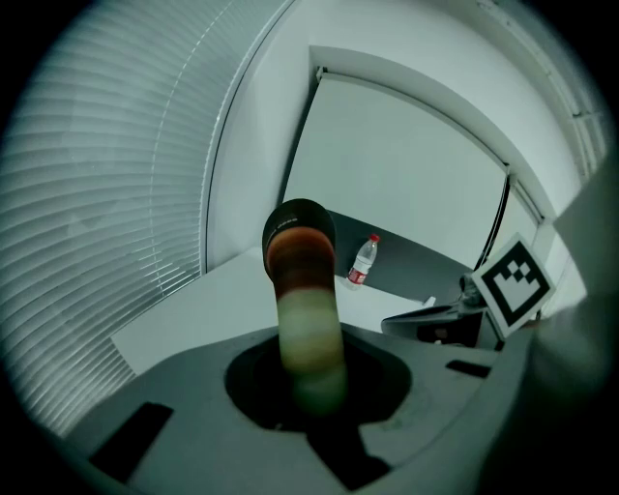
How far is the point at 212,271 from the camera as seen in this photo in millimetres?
409

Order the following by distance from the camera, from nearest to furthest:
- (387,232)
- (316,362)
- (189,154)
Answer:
(316,362), (189,154), (387,232)

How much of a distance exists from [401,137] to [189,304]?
3.303 feet

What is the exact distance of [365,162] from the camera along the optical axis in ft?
1.957

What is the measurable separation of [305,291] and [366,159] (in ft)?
2.361

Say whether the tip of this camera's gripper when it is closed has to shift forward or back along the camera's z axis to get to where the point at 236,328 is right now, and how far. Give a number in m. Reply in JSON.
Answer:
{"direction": "forward", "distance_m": 0.161}

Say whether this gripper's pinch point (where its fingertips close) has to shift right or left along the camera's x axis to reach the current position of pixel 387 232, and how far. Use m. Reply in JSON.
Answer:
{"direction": "right", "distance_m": 0.279}

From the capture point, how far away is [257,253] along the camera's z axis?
60.2 centimetres

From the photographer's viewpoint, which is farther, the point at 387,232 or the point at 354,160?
the point at 354,160

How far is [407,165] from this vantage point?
0.559m

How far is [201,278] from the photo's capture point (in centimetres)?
36.1

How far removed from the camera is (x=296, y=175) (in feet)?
2.198

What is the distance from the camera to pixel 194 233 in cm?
35.9

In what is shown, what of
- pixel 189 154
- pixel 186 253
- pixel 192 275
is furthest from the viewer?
pixel 192 275

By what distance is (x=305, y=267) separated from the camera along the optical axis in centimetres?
9.0

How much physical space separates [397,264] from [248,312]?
55.3 cm

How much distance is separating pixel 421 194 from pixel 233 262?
880mm

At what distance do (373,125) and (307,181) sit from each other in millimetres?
427

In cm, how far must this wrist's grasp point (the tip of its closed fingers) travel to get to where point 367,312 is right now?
40.7

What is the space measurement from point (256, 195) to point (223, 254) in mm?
269

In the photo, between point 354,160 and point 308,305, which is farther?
point 354,160

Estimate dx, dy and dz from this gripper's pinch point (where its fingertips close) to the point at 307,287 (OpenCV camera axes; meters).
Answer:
(-0.010, -0.030, -0.025)

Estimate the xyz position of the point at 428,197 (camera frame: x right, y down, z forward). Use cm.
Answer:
(58.4, -24.8, 58.0)

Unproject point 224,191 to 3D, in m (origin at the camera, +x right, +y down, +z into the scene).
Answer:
(-0.258, -0.170, 0.388)

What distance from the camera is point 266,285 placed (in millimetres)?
436

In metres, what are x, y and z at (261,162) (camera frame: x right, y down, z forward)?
(-0.188, -0.328, 0.499)

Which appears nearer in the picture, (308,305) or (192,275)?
(308,305)
